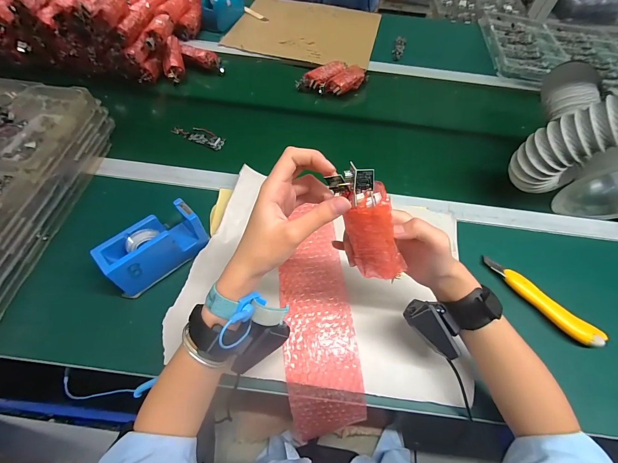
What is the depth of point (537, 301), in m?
0.413
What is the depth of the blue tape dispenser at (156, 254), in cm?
41.4
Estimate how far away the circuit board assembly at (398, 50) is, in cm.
81.3
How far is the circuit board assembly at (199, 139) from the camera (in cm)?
59.1
